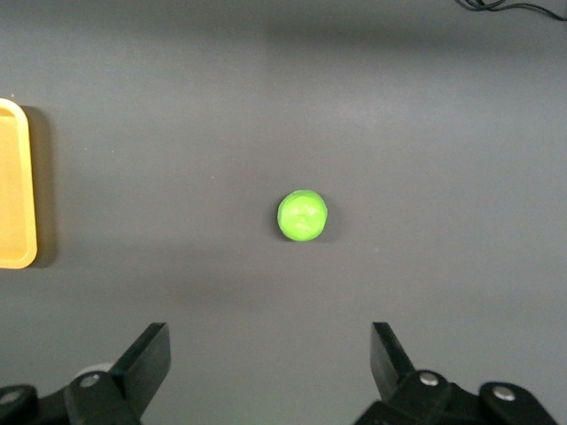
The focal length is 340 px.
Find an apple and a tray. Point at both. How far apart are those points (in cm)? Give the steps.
Apple: pixel (302, 216), depth ≈ 48.9 cm
Tray: pixel (16, 195), depth ≈ 55.6 cm
Offset across the image ≈ 46.6 cm
Depth offset = 55.6 - 48.9 = 6.7 cm
Distance = sqrt(offset across the image^2 + depth offset^2) = sqrt(46.6^2 + 6.7^2) = 47.1 cm
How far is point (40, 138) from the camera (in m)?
0.541
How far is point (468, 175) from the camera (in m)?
0.544
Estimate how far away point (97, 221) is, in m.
0.563
